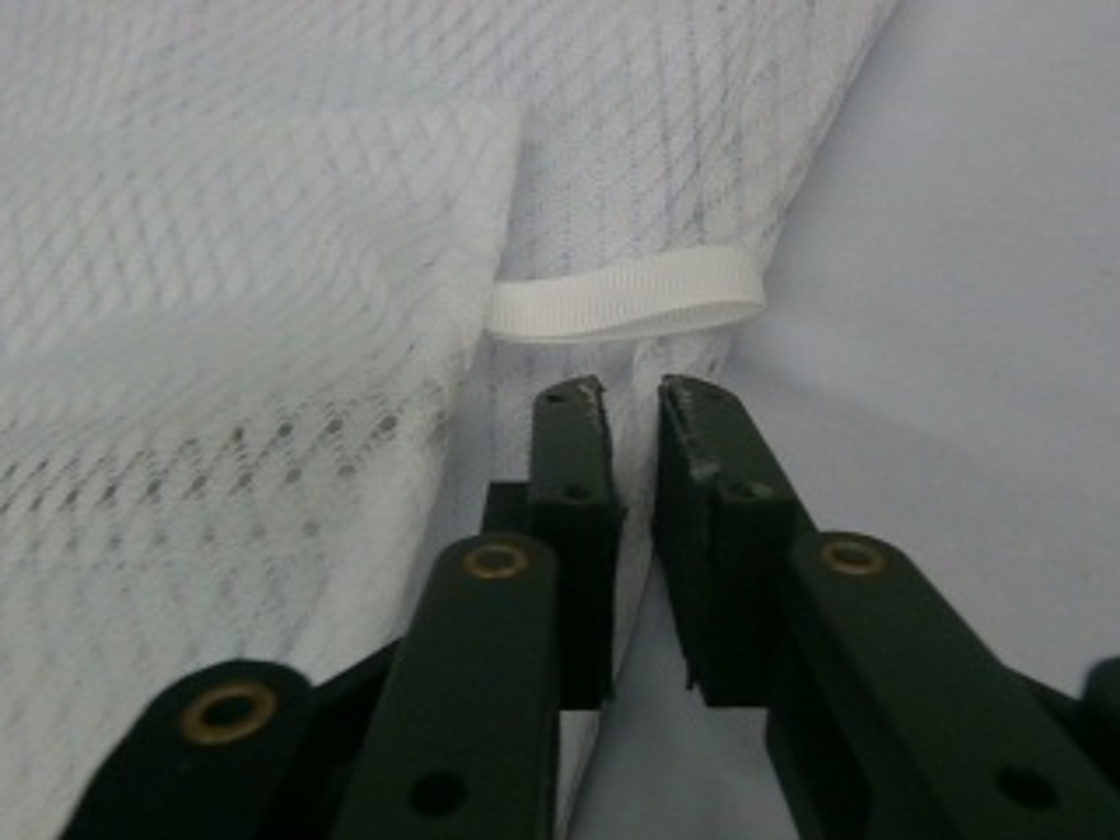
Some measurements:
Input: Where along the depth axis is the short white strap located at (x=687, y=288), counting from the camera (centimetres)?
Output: 10.4 centimetres
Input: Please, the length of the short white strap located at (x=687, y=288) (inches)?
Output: 1.5 inches
